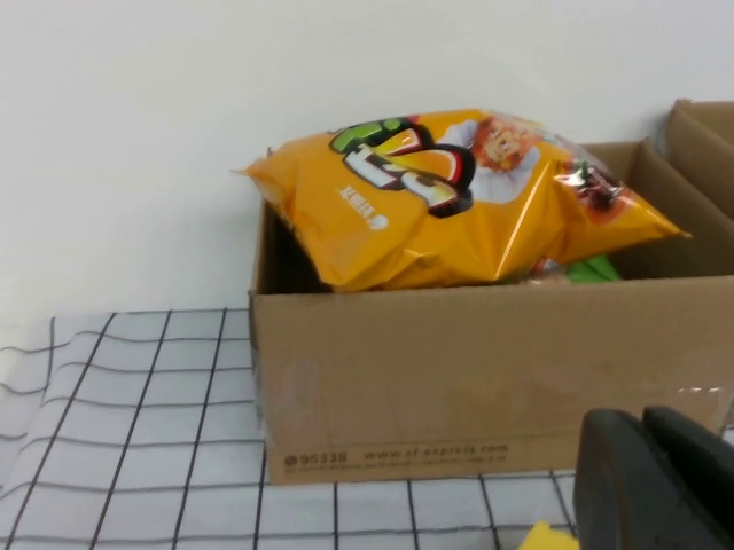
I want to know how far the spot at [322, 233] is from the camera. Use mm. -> Maybe 389 mm.
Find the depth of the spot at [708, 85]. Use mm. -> Roughly 579 mm from the viewpoint.
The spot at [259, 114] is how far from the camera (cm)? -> Close to 55.9 cm.
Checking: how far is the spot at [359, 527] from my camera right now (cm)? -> It's roughly 44.3 cm from the lens.
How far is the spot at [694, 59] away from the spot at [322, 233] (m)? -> Roughly 0.374 m.
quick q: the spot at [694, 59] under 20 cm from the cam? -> no
